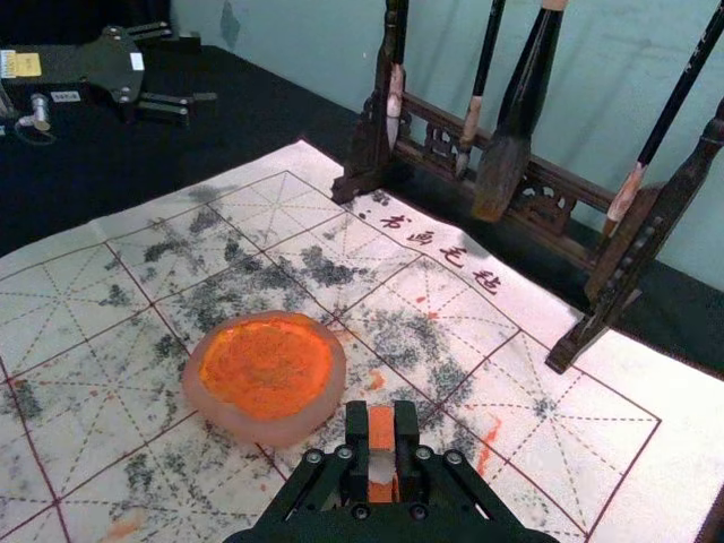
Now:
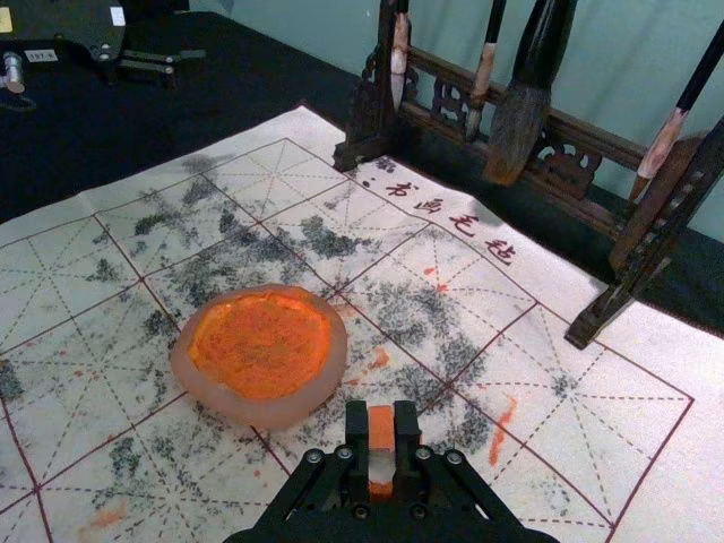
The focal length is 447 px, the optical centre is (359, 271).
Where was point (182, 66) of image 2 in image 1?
[195, 106]
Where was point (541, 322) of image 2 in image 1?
[523, 348]
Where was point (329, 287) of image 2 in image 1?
[328, 314]
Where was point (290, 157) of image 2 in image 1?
[290, 189]
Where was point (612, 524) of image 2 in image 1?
[586, 533]
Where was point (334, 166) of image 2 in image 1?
[332, 199]
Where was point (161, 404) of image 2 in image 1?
[172, 422]
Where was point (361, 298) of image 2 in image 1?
[358, 324]
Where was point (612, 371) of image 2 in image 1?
[588, 394]
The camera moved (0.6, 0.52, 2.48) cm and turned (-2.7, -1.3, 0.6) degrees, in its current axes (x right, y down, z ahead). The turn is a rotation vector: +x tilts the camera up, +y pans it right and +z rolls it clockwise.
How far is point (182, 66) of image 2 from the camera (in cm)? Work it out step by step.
Same point in image 1: (195, 106)
Lens distortion: small
Corrected for the turn = (195, 106) rotated by (2.7, 1.3, -0.6) degrees = (202, 85)
Disparity in x = 202 - 182 = 20 px
Pixels from centre = 202 - 359 = -157 px
Depth = (focal length * move right - pixels from centre * move ahead) / disparity = (447 * 0.6 - (-157) * 2.48) / 20 = (268.2 - (-389.36)) / 20 = 657.56 / 20 = 32.9 cm
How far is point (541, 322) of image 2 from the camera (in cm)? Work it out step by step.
Same point in image 1: (523, 348)
Lens distortion: small
Corrected for the turn = (523, 348) rotated by (2.7, 1.3, -0.6) degrees = (534, 325)
Disparity in x = 534 - 541 = -7 px, too small to triangulate
Depth by eye ≈ 29.1 cm
